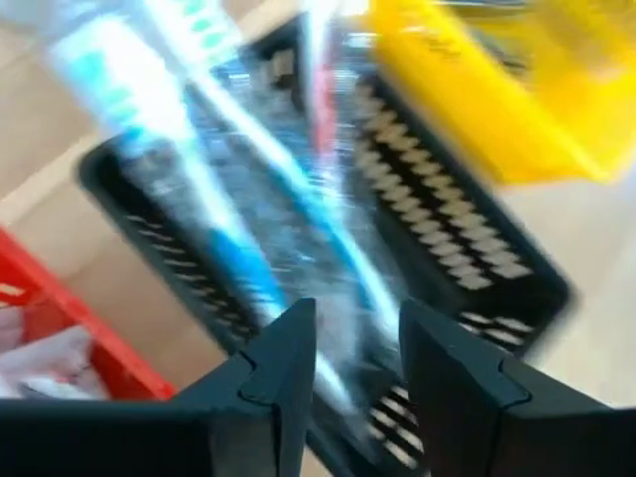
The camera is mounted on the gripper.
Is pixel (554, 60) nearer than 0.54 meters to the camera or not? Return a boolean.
true
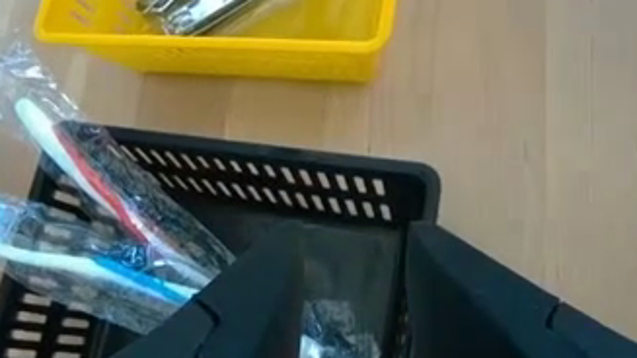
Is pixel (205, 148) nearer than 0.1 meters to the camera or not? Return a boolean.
false
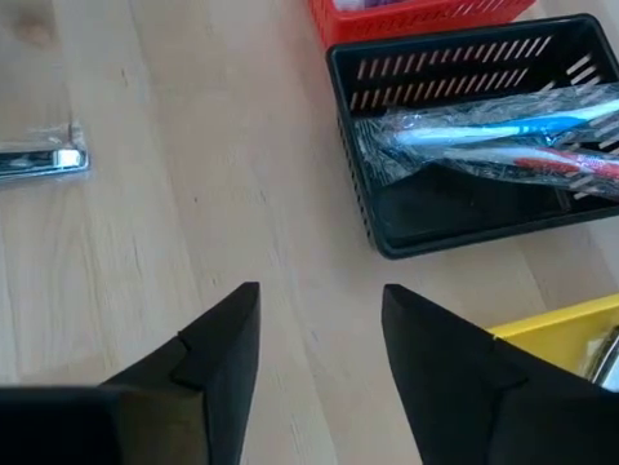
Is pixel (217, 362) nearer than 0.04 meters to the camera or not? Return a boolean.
false
